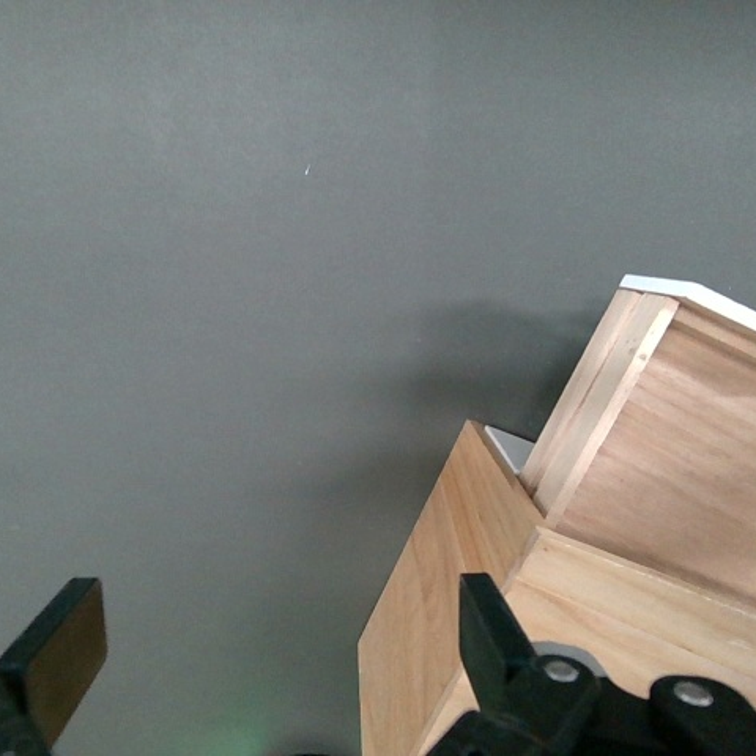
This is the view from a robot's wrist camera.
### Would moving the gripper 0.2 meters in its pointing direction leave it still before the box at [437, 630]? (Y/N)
Y

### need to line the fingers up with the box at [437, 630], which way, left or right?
Right

